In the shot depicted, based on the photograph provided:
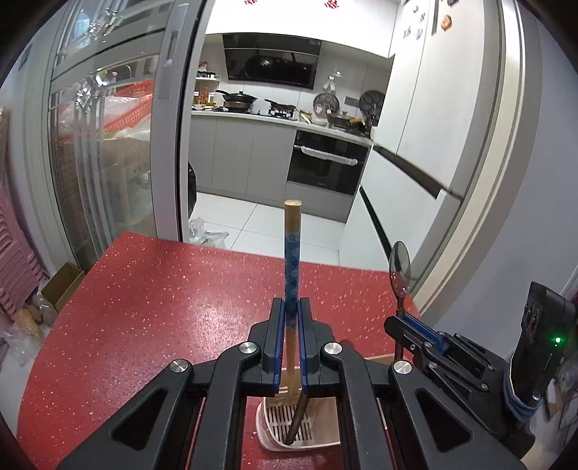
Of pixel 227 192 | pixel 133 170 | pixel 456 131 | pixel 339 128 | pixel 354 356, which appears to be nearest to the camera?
pixel 354 356

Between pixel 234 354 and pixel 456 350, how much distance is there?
0.184m

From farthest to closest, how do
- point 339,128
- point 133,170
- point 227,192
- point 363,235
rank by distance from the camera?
point 227,192 > point 339,128 > point 363,235 > point 133,170

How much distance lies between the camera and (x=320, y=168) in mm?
1734

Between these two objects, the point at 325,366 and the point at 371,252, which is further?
the point at 371,252

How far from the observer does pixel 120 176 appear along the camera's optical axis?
0.491 metres

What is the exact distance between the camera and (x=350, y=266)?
115.0 cm

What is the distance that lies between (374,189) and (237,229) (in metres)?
0.995

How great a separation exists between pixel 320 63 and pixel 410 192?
1837 millimetres

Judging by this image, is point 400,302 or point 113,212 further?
point 113,212

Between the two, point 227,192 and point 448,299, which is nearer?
point 448,299

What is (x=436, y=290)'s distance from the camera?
42.3 cm

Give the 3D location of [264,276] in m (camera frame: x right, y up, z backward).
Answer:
(-0.056, -0.061, -0.458)

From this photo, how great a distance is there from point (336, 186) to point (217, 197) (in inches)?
42.03

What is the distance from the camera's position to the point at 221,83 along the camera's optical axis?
175.0 centimetres

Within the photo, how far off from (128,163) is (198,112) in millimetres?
1424

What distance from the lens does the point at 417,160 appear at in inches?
23.61

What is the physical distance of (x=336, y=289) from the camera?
1.523ft

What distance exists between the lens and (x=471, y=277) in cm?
37.9

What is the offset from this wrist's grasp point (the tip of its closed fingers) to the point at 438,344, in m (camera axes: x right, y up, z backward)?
(0.123, -0.047, -0.014)

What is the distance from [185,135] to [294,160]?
1.429m

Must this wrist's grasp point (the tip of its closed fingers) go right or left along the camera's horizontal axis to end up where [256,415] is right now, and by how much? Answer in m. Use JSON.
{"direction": "left", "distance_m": 0.044}

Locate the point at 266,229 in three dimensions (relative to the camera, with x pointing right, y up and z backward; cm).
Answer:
(-19.1, 13.0, -166.7)

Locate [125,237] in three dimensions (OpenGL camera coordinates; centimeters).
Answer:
(-42.5, 2.5, -45.4)

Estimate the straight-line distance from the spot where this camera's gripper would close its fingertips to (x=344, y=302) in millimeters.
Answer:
334

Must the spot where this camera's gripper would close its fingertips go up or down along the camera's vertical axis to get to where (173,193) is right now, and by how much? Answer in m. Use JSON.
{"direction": "up", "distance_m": 0.152}

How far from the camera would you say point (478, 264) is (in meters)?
0.359
